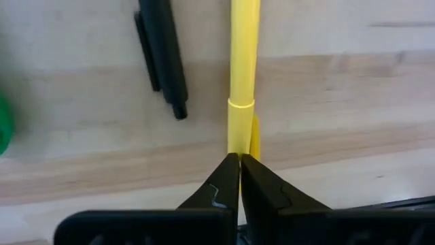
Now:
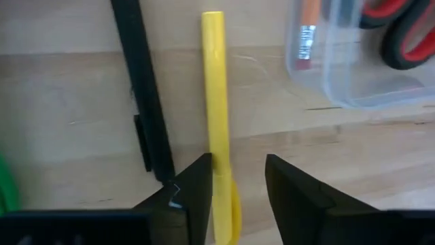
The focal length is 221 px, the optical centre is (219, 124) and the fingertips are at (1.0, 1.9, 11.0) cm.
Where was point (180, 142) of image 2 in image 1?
[197, 57]
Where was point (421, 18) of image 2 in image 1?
out of view
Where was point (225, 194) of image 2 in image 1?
[245, 127]
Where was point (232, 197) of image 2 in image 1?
[251, 133]
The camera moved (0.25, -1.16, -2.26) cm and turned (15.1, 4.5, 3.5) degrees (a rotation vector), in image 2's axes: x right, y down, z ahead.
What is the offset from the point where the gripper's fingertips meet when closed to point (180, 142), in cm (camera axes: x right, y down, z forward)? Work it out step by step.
In image 1: (197, 57)
Lens distortion: small
With the camera's turn undone = (197, 57) rotated by (-15.1, -4.5, -3.5) degrees = (178, 119)
Parallax in y = 119 − 142 = -23 px
Pixels from centre = 119 − 124 = -5 px
Depth = (focal length × move down − pixels from centre × move ahead) / parallax = (221 × (-1.16) − (-5) × (-2.26)) / (-23) = (-256.36 − 11.3) / (-23) = -267.66 / (-23) = 11.6 cm
Right of the camera = (x − centre x) × depth / focal length = (180 − 219) × 11.6 / 221 = -2.0 cm
Down from the camera = (y − centre y) × depth / focal length = (142 − 124) × 11.6 / 221 = 0.9 cm
Offset = (right, down, depth) − fingertips = (-2.0, 0.9, 11.6) − (1.0, 1.9, 11.0) = (-3.0, -1.0, 0.6) cm
Between the fingers? maybe
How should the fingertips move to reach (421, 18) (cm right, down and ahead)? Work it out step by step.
In image 1: out of view, so can't triangulate
Depth ≈ 10.4 cm
Right of the camera = (x − centre x) × depth / focal length = (421 − 219) × 10.4 / 221 = 9.5 cm
Down from the camera = (y − centre y) × depth / focal length = (18 − 124) × 10.4 / 221 = -5.0 cm
Offset = (right, down, depth) − fingertips = (9.5, -5.0, 10.4) − (1.0, 1.9, 11.0) = (8.5, -6.9, -0.6) cm
Between the fingers? no
